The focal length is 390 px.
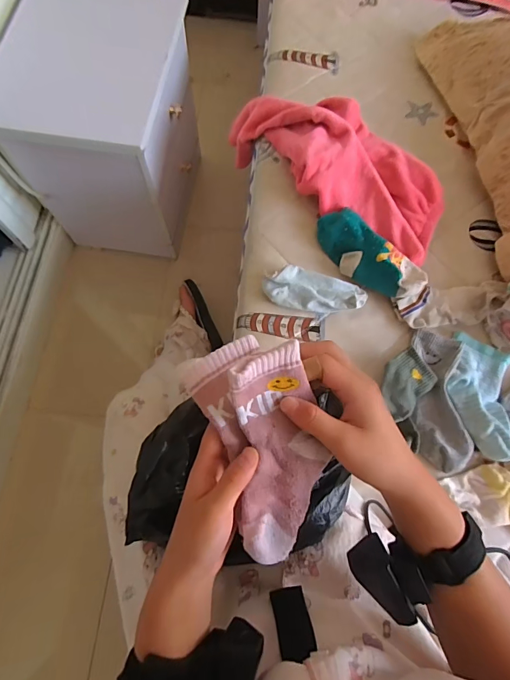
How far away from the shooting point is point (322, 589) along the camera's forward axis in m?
0.40

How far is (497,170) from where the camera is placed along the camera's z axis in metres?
0.70

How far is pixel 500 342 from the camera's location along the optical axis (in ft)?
2.05

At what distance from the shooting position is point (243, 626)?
30.7 centimetres

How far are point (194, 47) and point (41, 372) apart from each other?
115.9 centimetres

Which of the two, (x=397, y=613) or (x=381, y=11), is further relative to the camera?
(x=381, y=11)

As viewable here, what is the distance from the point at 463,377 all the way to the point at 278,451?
1.406ft

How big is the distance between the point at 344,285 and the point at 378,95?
468mm

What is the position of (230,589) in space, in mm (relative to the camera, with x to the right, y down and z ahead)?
(-26, 274, 426)

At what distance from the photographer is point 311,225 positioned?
693mm

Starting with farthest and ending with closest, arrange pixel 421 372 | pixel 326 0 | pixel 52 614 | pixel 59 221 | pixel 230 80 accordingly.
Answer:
1. pixel 230 80
2. pixel 52 614
3. pixel 59 221
4. pixel 326 0
5. pixel 421 372

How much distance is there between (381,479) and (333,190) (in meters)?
0.54

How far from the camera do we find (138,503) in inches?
15.91

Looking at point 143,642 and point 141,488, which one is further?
point 141,488

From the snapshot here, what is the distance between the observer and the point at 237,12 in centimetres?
137.6

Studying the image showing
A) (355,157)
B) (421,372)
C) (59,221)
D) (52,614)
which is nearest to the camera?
(421,372)

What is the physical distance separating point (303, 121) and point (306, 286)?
12.52 inches

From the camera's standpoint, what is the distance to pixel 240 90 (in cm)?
141.0

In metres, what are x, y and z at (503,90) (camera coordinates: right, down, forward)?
(0.455, -0.458, 0.711)

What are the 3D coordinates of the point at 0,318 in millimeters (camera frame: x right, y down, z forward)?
(-631, -54, 959)

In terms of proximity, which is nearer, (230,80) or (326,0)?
(326,0)

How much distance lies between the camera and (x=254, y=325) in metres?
0.63

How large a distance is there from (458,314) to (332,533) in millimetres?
407
